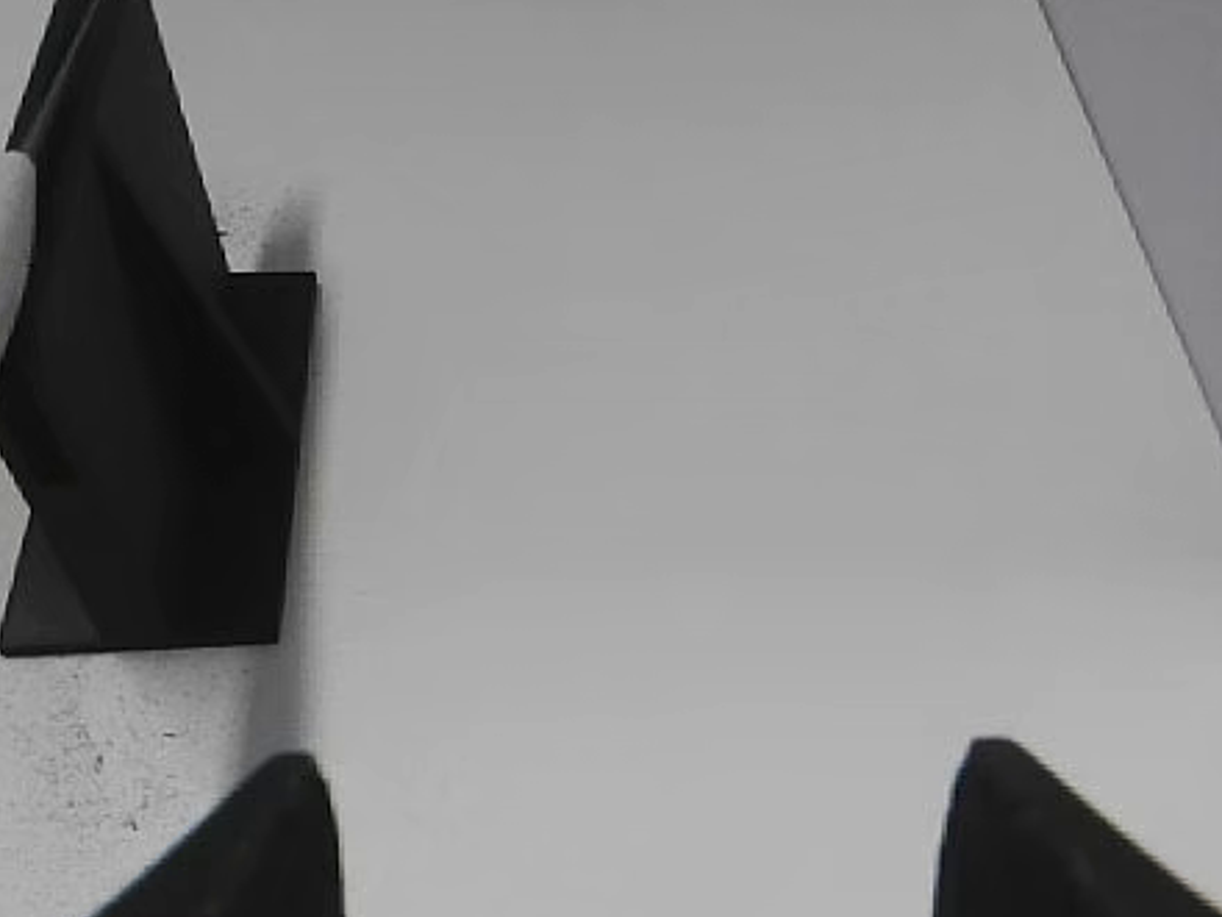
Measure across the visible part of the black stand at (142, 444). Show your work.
Actual span ≈ 17.0 cm
Opposite edges: (123, 648), (176, 92)
Span in the image = √((176 − 123)² + (648 − 92)²) = 559 px
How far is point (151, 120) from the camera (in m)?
0.392
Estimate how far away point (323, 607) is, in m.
0.405
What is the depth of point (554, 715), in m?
0.385
